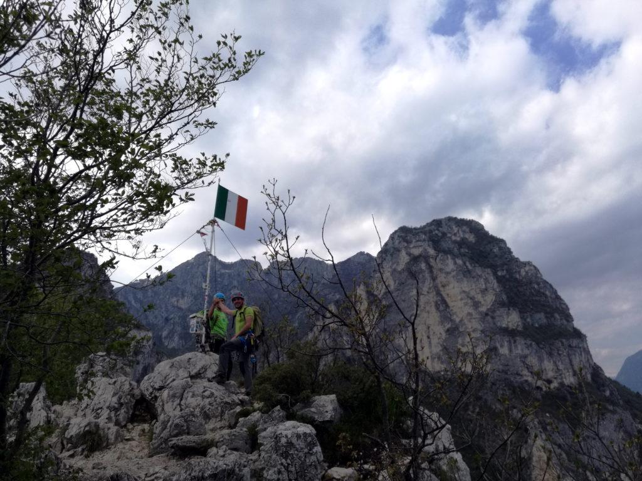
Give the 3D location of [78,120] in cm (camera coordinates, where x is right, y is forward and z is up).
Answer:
(-255, 417, 126)

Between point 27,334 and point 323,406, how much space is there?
525 cm

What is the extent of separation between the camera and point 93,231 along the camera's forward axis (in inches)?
176

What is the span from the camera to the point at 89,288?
4191mm

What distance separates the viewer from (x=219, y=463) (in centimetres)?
547

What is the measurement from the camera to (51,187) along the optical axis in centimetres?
399

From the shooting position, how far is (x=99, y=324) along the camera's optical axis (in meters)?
4.59

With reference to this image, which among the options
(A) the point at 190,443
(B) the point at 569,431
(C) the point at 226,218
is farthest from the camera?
(B) the point at 569,431

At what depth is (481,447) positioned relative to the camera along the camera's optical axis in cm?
3794

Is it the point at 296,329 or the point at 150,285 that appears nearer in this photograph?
the point at 150,285

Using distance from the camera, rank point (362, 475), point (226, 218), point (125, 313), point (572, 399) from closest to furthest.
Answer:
point (125, 313) < point (362, 475) < point (226, 218) < point (572, 399)

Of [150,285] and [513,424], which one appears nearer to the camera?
[513,424]

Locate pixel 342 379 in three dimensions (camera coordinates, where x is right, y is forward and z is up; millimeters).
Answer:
(496, 9086, -3187)

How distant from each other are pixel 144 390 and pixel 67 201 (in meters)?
7.17

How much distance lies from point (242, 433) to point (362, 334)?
4932 millimetres

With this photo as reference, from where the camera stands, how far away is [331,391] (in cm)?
880

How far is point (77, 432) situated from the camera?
8031 millimetres

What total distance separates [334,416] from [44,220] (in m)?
6.02

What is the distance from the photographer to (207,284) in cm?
1738

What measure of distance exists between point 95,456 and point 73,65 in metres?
7.02

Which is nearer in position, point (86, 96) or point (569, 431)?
point (86, 96)

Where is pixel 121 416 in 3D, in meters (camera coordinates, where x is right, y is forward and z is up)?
(-4.58, 9.12, -4.06)

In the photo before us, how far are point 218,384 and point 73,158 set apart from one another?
7.56 metres
